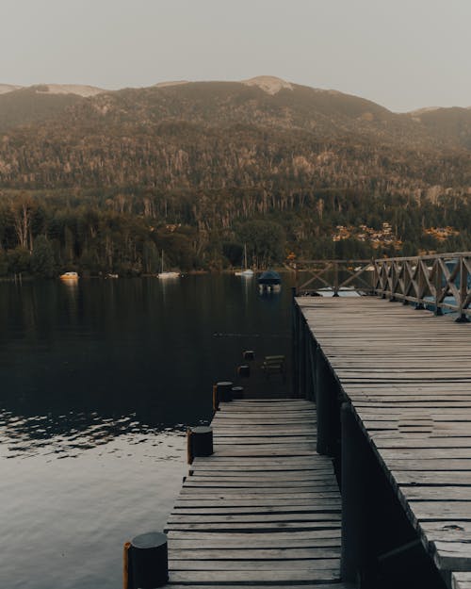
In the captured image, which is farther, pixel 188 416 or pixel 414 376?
pixel 188 416

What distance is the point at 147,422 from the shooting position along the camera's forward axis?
2406 cm

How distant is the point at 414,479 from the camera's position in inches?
158

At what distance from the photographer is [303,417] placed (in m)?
14.1

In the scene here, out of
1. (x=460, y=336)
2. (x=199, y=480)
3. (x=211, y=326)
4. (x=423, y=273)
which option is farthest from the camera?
(x=211, y=326)

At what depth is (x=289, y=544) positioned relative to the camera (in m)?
6.99

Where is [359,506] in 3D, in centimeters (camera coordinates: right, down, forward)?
(130, 223, 576)

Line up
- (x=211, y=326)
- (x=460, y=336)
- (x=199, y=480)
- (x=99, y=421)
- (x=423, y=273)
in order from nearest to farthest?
(x=199, y=480)
(x=460, y=336)
(x=423, y=273)
(x=99, y=421)
(x=211, y=326)

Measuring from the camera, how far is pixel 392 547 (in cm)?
914

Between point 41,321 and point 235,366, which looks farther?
point 41,321

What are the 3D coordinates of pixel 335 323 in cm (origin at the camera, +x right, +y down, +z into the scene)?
(266, 77, 1452)

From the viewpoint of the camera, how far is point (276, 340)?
44438 millimetres

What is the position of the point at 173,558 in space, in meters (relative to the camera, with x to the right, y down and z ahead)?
(-0.75, 3.19, 6.62)

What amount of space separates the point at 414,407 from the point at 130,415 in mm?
20755

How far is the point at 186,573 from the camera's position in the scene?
6285 mm

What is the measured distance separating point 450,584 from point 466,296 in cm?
1155

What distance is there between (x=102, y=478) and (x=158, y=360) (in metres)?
20.4

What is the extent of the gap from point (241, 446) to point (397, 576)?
4.44m

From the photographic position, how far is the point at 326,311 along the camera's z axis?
1808cm

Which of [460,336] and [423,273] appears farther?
[423,273]

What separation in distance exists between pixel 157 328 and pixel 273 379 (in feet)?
79.3

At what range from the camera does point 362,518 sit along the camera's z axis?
5785 millimetres

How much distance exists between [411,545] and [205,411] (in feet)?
61.5
